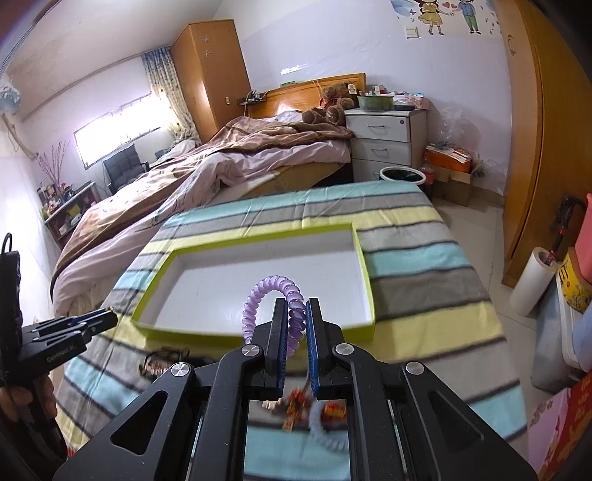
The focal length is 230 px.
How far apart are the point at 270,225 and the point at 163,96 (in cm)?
294.0

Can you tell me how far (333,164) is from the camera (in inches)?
48.09

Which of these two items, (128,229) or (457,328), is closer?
(457,328)

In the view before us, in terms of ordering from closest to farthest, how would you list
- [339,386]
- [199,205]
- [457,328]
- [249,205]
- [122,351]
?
[339,386] < [457,328] < [122,351] < [249,205] < [199,205]

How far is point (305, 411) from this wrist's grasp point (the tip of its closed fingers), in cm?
9.4

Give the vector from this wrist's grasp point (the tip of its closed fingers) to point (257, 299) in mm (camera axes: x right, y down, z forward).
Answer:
(-24, -5, 9)

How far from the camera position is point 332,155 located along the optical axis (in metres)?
1.148

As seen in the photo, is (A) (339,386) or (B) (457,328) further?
(B) (457,328)

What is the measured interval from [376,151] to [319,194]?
37.04 inches

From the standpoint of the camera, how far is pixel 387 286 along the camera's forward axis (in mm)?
232

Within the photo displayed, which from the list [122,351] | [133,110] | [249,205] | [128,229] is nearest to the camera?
[122,351]

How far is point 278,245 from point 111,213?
121.0 centimetres

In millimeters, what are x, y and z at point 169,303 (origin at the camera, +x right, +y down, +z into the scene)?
(-175, 77, 279)

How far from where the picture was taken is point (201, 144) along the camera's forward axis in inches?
97.56

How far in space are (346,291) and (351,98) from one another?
148.0 cm

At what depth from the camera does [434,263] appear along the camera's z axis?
236 mm

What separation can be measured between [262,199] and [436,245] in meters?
0.343

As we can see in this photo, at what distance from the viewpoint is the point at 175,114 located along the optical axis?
7.268 ft

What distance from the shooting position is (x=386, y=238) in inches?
11.59

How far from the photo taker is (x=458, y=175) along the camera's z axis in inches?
41.09

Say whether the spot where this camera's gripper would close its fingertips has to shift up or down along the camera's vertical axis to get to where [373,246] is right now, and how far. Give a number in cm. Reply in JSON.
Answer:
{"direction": "up", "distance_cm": 3.8}

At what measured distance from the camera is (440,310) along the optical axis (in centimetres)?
18.9

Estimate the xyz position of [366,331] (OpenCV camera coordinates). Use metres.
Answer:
(0.061, 0.070, 0.176)

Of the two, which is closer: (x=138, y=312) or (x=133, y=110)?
(x=138, y=312)

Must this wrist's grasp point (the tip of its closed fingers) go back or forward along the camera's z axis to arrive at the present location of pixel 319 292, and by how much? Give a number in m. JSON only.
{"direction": "forward", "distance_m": 0.118}

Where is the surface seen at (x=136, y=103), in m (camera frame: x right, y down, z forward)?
(-1.975, -1.812, 1.892)

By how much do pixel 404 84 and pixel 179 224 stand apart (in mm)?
1607
